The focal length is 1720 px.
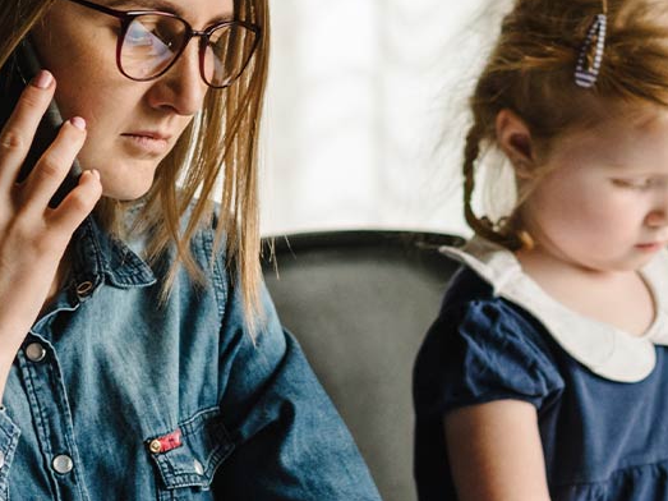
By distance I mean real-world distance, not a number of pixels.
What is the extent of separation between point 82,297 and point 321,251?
33 centimetres

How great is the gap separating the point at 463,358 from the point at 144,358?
0.23 m

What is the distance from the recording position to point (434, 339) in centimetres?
127

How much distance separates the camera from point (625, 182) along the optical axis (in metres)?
1.21

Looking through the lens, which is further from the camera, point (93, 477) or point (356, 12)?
point (356, 12)

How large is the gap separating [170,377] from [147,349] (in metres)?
0.02

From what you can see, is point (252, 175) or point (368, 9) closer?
point (252, 175)

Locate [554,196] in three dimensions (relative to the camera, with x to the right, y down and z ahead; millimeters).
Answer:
(159, -39, 1232)

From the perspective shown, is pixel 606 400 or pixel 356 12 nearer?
pixel 606 400

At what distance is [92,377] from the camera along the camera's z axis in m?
1.11

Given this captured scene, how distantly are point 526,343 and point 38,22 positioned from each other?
1.43ft

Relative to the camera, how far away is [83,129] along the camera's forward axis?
3.15 feet

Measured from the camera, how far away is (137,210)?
1150mm

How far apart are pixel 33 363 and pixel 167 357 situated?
0.33 ft

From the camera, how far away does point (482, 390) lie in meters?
1.20

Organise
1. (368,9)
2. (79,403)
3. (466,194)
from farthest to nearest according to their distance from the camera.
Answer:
1. (368,9)
2. (466,194)
3. (79,403)

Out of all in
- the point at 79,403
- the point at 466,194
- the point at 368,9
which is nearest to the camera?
the point at 79,403

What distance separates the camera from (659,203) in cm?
121

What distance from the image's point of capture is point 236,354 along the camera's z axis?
3.92ft

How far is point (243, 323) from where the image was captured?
3.93ft

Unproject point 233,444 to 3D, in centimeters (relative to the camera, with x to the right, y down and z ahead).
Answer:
(-7, 13, 118)

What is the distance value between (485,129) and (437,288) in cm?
19

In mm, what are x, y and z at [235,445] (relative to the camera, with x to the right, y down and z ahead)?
(-66, 132, 1179)
